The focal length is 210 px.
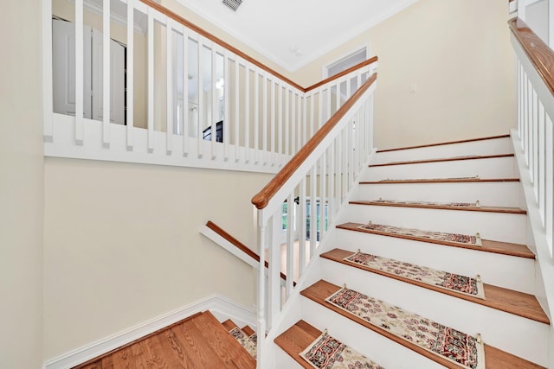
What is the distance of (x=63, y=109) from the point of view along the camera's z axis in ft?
6.14

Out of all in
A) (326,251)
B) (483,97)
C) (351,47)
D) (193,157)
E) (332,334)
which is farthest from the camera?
(351,47)

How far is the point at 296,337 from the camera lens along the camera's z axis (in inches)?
43.1

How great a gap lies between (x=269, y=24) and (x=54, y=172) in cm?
325

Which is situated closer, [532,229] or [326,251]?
[532,229]

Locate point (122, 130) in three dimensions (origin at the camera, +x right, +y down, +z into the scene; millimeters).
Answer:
(-1040, -367, 1404)

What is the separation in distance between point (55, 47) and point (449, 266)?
3.62m

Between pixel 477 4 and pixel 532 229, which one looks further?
pixel 477 4

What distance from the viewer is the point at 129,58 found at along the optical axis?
1.40 metres

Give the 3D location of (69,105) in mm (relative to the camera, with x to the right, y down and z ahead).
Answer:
(-1877, -713, 1889)

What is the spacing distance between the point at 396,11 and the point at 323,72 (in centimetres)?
123

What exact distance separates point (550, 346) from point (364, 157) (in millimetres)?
1562

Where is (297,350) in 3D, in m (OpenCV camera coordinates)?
(0.10, 0.80, 1.00)

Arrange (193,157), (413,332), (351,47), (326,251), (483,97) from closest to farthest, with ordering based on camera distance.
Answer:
(413,332) < (326,251) < (193,157) < (483,97) < (351,47)

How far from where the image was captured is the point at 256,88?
6.96 ft

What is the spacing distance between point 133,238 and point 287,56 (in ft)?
12.7

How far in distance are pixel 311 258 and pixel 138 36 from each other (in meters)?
3.75

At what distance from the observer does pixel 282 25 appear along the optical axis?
3.15 m

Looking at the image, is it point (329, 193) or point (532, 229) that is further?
point (329, 193)

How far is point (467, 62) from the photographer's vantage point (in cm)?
233

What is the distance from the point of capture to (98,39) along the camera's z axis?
89.0 inches

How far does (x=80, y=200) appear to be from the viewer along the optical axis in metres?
1.27

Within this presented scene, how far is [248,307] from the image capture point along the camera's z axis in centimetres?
206
